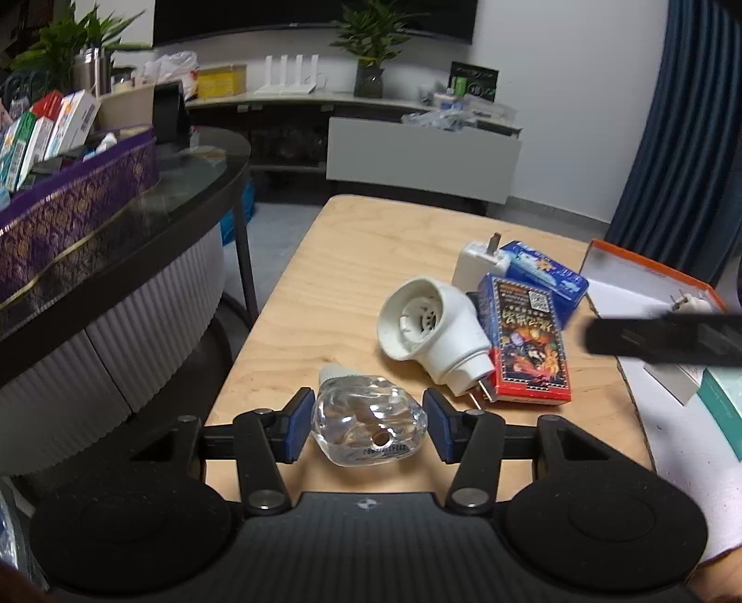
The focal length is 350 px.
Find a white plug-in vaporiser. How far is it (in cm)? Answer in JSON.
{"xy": [429, 323], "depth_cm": 21.0}
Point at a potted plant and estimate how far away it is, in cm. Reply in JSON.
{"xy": [372, 30], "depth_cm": 88.4}
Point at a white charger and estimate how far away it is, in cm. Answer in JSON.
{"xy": [477, 260], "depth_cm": 27.3}
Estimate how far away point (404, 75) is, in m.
1.192
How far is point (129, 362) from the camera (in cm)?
29.2
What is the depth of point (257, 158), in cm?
116.1
